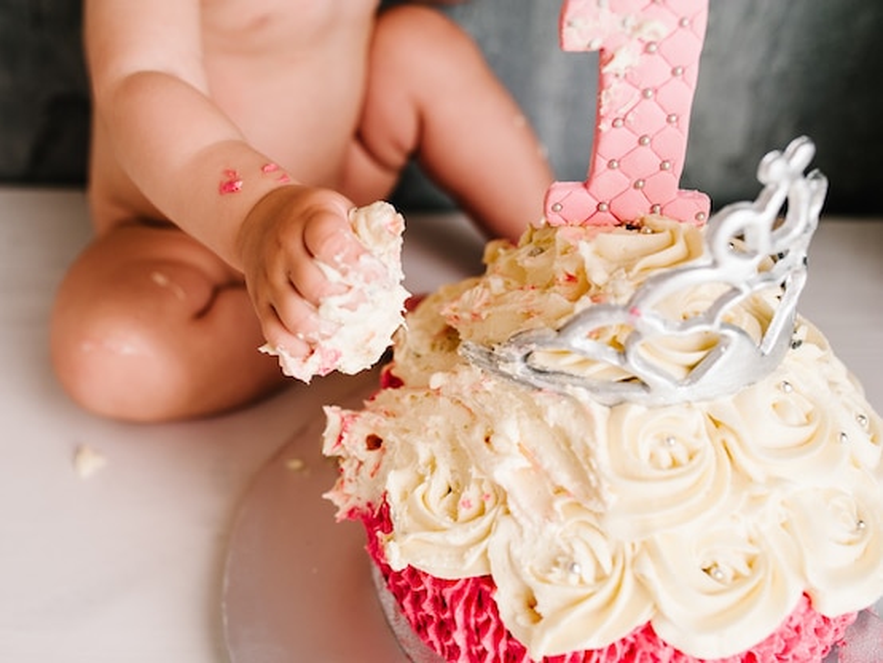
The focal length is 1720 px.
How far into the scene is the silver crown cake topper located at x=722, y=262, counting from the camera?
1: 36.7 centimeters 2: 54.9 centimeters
2

